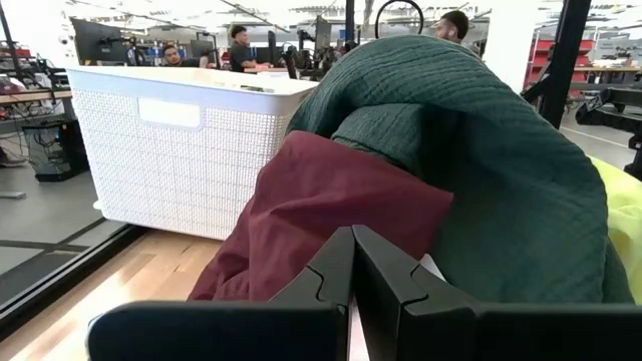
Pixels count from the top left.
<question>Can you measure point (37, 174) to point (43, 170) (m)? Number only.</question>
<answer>0.08</answer>
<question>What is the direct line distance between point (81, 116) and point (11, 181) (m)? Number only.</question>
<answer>4.17</answer>
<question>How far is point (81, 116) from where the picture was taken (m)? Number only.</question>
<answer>0.42</answer>
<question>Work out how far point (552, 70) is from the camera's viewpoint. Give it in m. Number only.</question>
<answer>0.66</answer>
